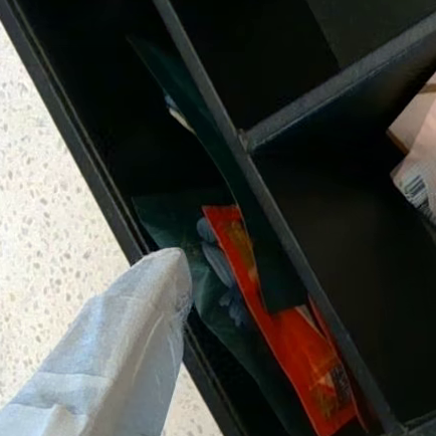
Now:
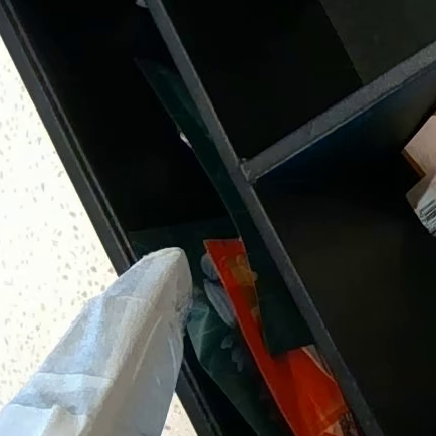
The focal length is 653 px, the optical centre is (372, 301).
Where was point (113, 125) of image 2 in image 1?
[111, 100]
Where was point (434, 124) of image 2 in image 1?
[418, 102]
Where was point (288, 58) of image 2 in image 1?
[276, 36]
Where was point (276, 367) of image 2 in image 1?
[273, 324]
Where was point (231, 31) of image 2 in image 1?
[224, 9]
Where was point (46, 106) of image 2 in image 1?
[46, 82]
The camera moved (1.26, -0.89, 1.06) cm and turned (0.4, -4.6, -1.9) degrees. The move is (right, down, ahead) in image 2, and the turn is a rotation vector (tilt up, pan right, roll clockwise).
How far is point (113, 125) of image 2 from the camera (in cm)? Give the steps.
Same point in image 1: (111, 100)
Lens distortion: small
Corrected for the turn = (111, 100) rotated by (-0.4, 4.6, 1.9) degrees = (177, 103)
Parallax in x = 177 - 113 = 64 px
Pixels from centre = 177 - 372 = -195 px
Depth = (focal length * move right - pixels from centre * move ahead) / parallax = (653 * 1.26 - (-195) * 1.06) / 64 = (822.78 - (-206.7)) / 64 = 1029.48 / 64 = 16.1 cm
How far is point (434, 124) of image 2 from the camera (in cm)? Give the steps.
Same point in image 1: (418, 102)
Lens distortion: small
Corrected for the turn = (418, 102) rotated by (-0.4, 4.6, 1.9) degrees = (478, 108)
Parallax in x = 478 - 434 = 44 px
Pixels from centre = 478 - 372 = 106 px
Depth = (focal length * move right - pixels from centre * move ahead) / parallax = (653 * 1.26 - 106 * 1.06) / 44 = (822.78 - 112.36) / 44 = 710.42 / 44 = 16.1 cm
